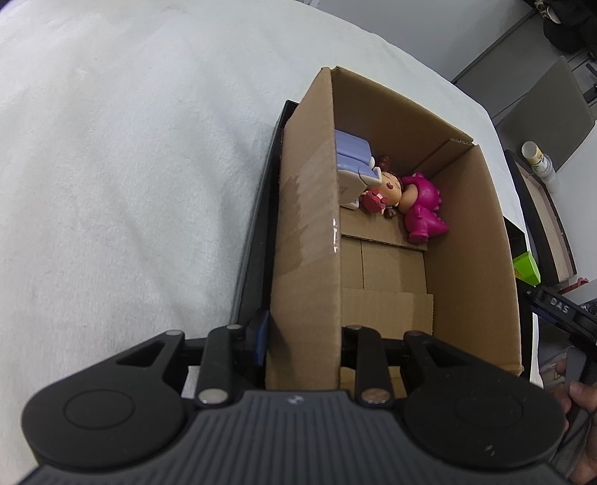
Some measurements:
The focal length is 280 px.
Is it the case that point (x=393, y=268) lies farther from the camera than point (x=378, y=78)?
No.
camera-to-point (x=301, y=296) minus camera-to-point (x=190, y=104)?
Roughly -9.6 cm.
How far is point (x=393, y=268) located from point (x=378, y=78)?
Roughly 31.5 cm.
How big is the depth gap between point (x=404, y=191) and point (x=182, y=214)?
Roughly 4.7 cm.
